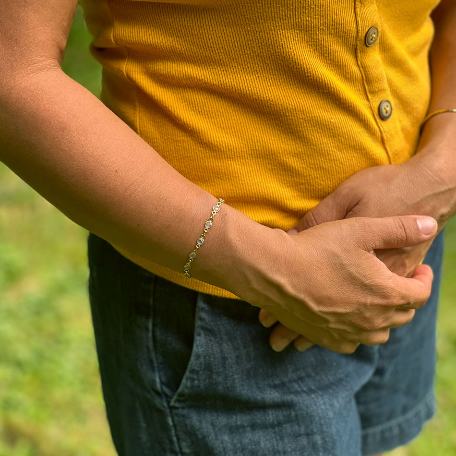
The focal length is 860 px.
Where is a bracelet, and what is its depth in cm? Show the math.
Pixel: (201, 238)
Opposite edges: (184, 274), (220, 198)
Span in the image = sqrt((220 - 184)**2 + (274 - 198)**2) = 84 px
Actual span ~ 5.8 cm
Distance = focal length * actual span / span in the image = 860 * 5.8 / 84 = 59.4 cm
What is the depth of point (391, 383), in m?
0.795
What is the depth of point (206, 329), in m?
0.639
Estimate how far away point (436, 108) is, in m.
0.701
